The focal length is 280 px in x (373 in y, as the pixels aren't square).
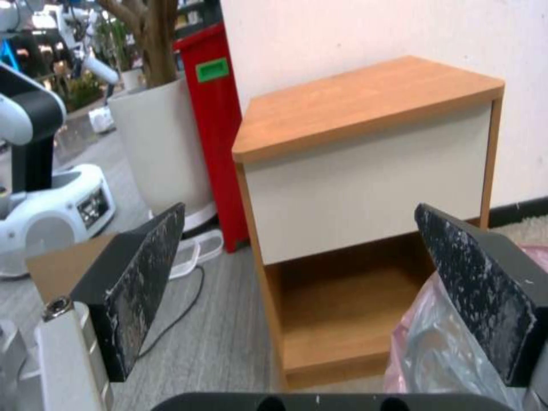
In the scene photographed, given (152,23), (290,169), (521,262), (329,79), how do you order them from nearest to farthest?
(521,262)
(290,169)
(329,79)
(152,23)

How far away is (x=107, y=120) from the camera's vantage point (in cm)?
381.5

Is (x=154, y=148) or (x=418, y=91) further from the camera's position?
(x=154, y=148)

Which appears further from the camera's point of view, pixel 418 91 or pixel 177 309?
pixel 177 309

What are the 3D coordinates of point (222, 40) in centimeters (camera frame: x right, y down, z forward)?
(-15.1, -36.3, 81.9)

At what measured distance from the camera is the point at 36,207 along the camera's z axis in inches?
48.29

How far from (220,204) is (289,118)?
1.922 ft

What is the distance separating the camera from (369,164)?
413mm

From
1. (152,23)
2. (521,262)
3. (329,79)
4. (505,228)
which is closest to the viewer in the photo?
(521,262)

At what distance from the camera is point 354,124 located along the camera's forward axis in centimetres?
37.9

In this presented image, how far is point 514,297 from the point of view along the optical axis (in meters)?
0.073

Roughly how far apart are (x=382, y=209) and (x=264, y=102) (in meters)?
0.318

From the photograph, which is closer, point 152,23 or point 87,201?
point 152,23

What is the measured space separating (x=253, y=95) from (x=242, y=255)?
0.483 meters

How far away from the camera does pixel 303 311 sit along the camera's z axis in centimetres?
68.3

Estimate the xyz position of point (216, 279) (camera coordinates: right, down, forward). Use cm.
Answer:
(-20.0, 19.6, 96.8)

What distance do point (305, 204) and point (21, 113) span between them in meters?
1.396

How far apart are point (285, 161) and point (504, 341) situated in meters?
0.346

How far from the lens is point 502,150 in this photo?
0.772 m

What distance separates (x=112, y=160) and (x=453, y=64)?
109.22 inches

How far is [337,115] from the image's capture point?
1.393 feet

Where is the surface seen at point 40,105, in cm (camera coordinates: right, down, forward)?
(-107.7, -34.4, 127.3)

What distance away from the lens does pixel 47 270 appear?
0.854 m
